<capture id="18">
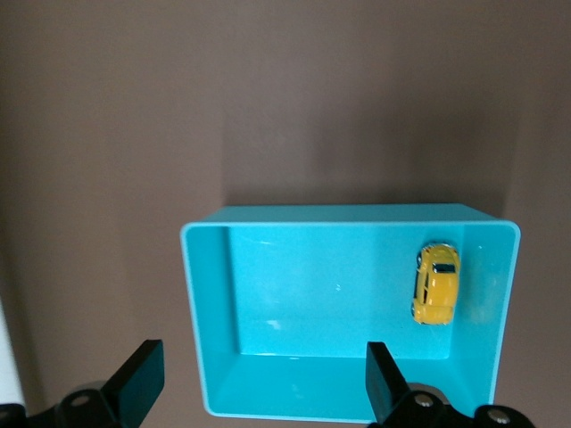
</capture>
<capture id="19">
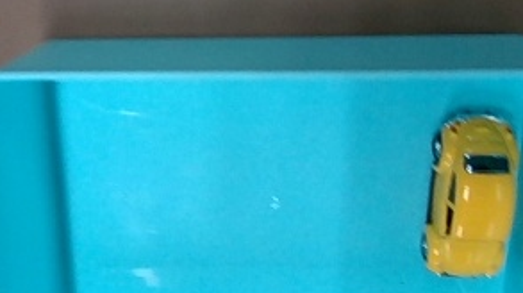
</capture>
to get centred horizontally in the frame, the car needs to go left.
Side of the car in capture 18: right.
